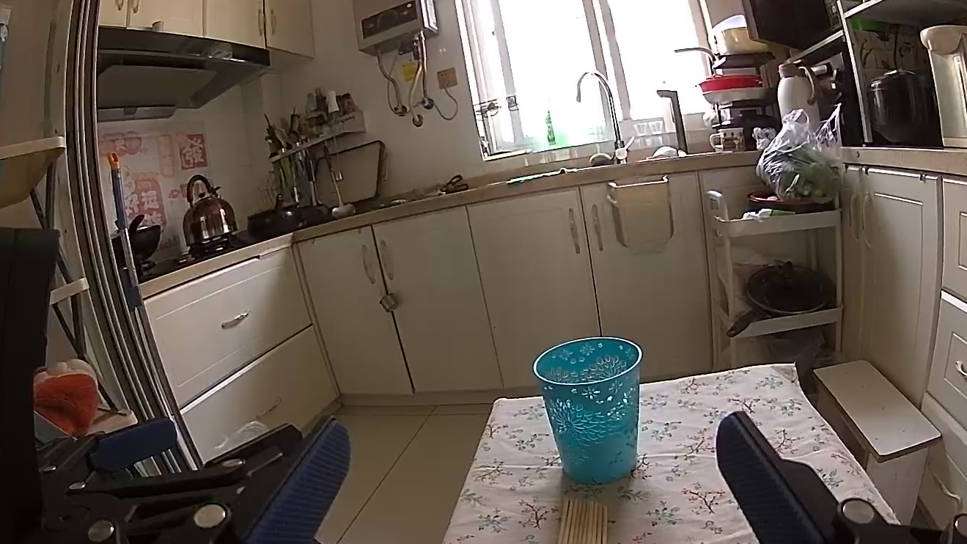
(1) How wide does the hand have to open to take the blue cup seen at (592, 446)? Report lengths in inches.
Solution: around 4.4 inches
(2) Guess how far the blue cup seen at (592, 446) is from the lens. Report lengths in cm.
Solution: around 52.2 centimetres
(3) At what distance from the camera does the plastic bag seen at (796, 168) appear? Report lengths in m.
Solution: around 0.970 metres
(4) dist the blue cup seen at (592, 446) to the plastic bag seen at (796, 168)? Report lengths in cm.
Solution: around 89.7 centimetres
